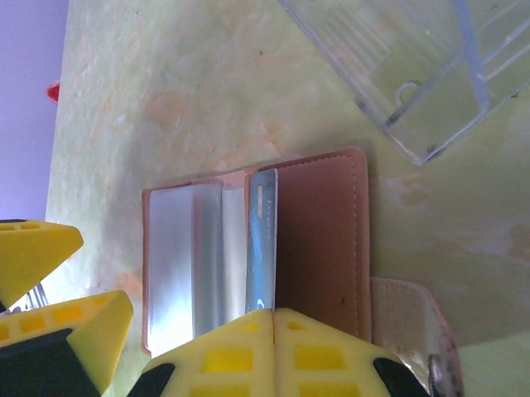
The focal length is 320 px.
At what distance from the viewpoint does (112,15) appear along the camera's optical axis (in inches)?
12.43

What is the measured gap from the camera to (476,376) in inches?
3.14

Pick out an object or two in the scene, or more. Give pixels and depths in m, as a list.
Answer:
- blue card [262, 240]: 0.112 m

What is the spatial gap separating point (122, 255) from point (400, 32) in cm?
24.6

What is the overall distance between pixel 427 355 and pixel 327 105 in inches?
3.41

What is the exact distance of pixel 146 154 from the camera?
0.235 metres

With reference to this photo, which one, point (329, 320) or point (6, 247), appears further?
point (6, 247)

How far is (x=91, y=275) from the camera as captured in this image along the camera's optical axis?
0.316 meters

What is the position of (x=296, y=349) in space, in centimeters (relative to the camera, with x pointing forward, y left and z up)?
(6.9, -0.6, -3.2)

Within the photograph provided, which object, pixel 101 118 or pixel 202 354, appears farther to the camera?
pixel 101 118

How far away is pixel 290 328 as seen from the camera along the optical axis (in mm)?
78

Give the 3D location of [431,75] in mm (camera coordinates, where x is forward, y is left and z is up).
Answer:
(92, -47, 36)

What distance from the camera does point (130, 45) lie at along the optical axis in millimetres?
275

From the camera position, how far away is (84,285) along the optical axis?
33.1 cm

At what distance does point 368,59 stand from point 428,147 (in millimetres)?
38

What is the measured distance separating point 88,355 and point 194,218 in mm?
69

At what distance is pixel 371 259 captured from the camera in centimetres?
10.2

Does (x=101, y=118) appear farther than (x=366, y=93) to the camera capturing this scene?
Yes
